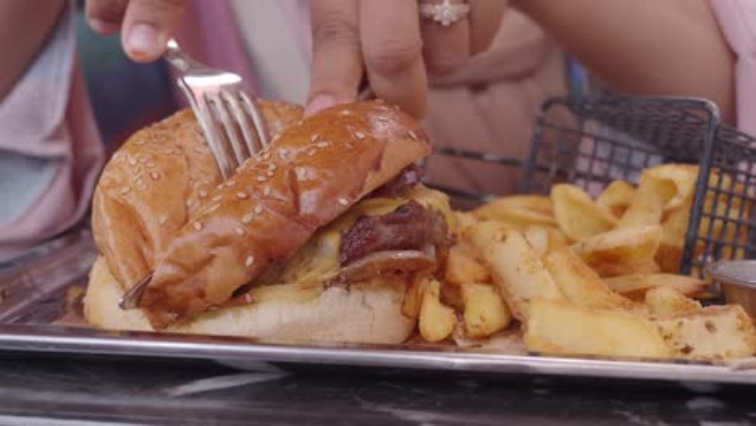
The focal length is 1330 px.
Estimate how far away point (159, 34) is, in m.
0.445
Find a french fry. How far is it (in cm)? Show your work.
Pixel: (590, 331)
Edge pixels: (527, 323), (669, 347)
Apparent size = √((669 - 527)² + (347 - 323)²) = 144 px
Actual size ≈ 4.1 cm
Distance from the camera = focal length × actual size / apparent size = 1330 × 4.1 / 144 = 37.9 cm
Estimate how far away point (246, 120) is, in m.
0.457
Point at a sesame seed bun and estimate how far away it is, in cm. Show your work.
Pixel: (236, 212)
Edge pixels: (94, 270), (424, 134)
Apparent size = √((424 - 94)² + (270 - 134)²) = 357 px
Actual size ≈ 11.1 cm
Distance from the camera = focal length × actual size / apparent size = 1330 × 11.1 / 357 = 41.4 cm
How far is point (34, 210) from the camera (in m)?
0.566
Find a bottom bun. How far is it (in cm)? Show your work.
Pixel: (275, 312)
Edge pixels: (84, 305), (414, 321)
Apparent size = √((414 - 84)² + (321 - 305)²) = 330 px
Actual size ≈ 10.1 cm
Distance from the camera = focal length × actual size / apparent size = 1330 × 10.1 / 330 = 40.7 cm
